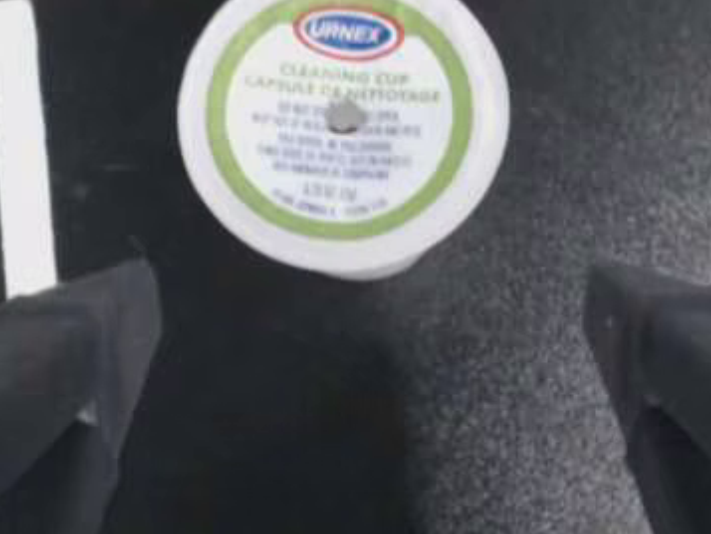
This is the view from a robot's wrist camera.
By my estimate, the spot at pixel (232, 48) is 0.198 m from the camera.
The spot at pixel (646, 234) lies at roughly 0.232 m from the camera.
Along the camera's viewing axis, the spot at pixel (524, 457) is 0.225 m out.
Straight-line distance, the spot at pixel (232, 48) to the spot at pixel (652, 28): 0.088 m.
The 3D distance between the spot at pixel (524, 457) and the spot at pixel (42, 18) comes to 0.123 m.
From the camera's viewpoint, the closer of the spot at pixel (42, 18) and the spot at pixel (387, 14) is the spot at pixel (387, 14).
The camera is separated from the spot at pixel (98, 158) by 0.239 m.
